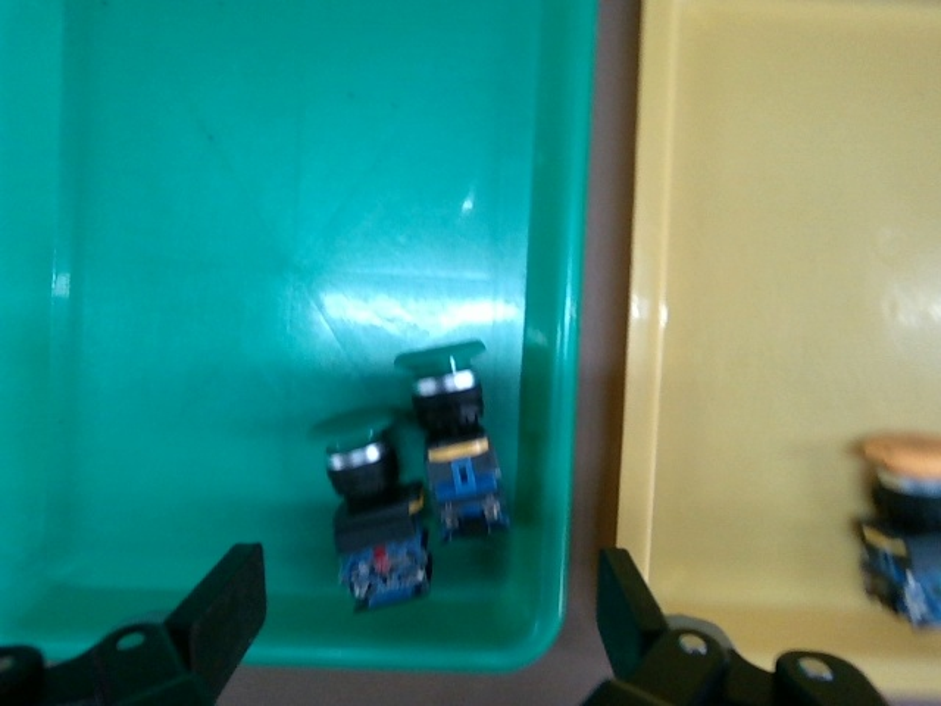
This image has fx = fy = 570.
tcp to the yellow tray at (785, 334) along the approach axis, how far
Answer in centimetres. 10.7 cm.
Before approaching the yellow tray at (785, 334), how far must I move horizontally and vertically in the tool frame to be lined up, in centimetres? It's 15.8 cm to the right and 5.7 cm up in the gripper's frame.
